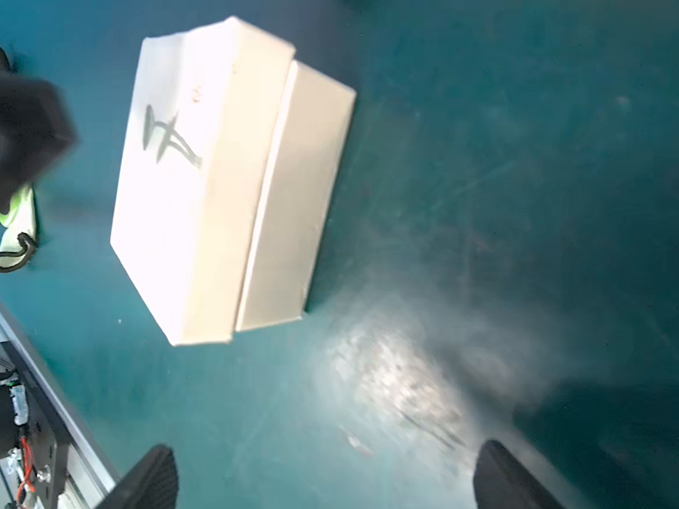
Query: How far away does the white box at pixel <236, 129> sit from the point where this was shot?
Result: 114 millimeters
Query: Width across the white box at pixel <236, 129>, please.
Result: 85 millimeters
